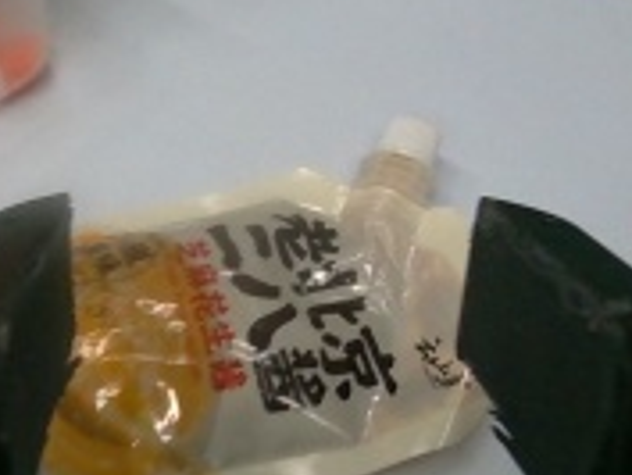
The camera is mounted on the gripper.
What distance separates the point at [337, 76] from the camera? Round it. 28cm
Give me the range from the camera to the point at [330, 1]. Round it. 31cm
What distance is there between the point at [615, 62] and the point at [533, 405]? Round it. 23cm
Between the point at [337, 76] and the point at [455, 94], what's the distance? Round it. 4cm
